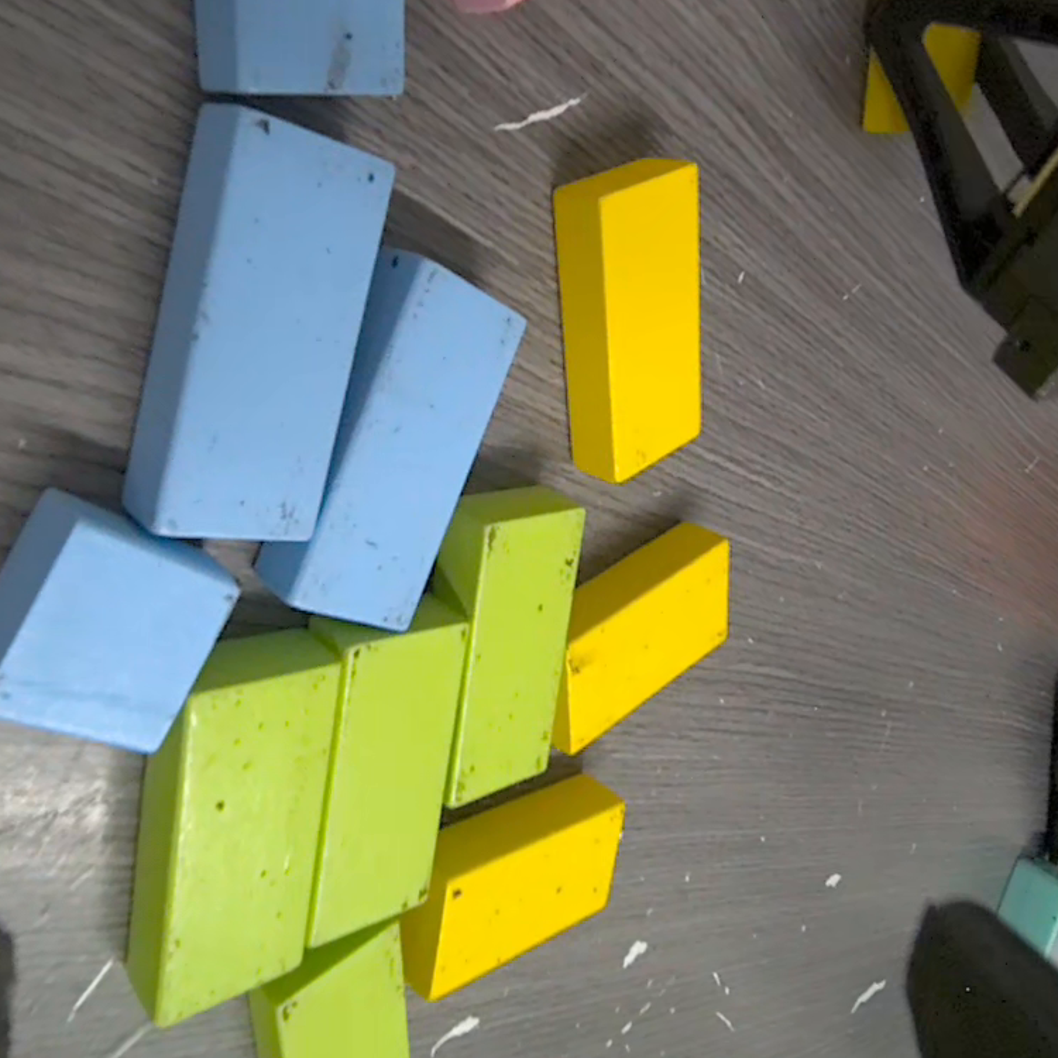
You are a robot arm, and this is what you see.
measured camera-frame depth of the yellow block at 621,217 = 7.6in.
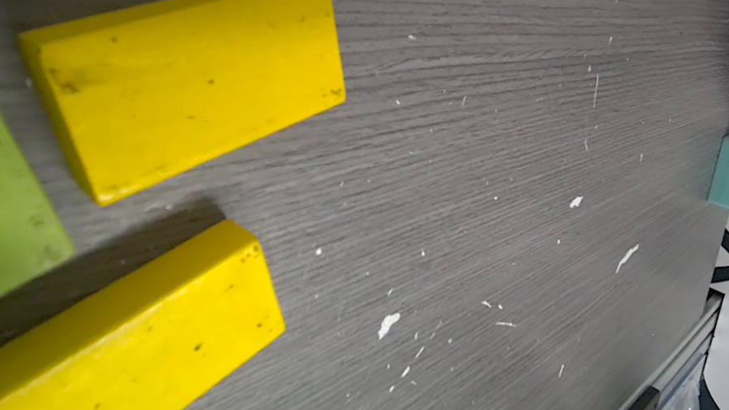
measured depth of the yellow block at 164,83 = 4.2in.
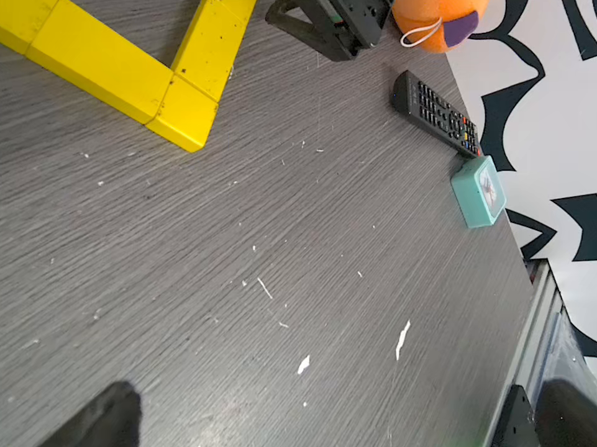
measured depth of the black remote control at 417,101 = 16.3in.
